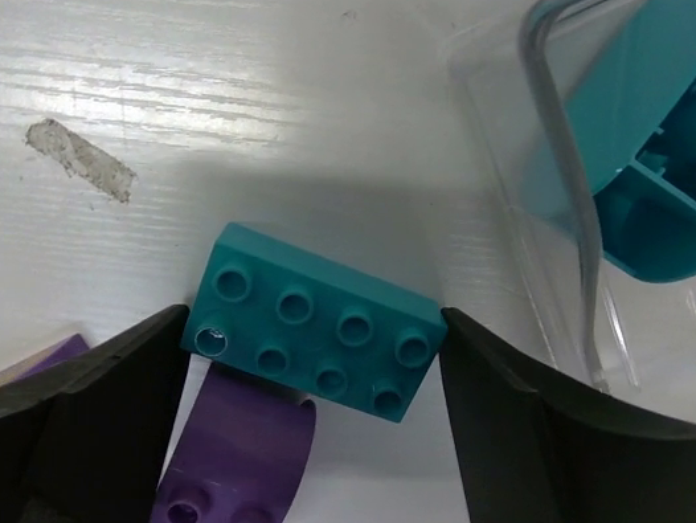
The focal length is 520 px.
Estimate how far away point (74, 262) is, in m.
0.146
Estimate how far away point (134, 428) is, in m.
0.108
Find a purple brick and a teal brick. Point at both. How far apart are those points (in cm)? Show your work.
Purple brick: pixel (229, 486), depth ≈ 12.6 cm
Teal brick: pixel (285, 314), depth ≈ 12.8 cm
Offset across the image ≈ 4.4 cm
Depth offset = 12.8 − 12.6 = 0.2 cm
Total distance = √(offset across the image² + depth offset²) = √(4.4² + 0.2²) = 4.4 cm
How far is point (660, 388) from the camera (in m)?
0.161
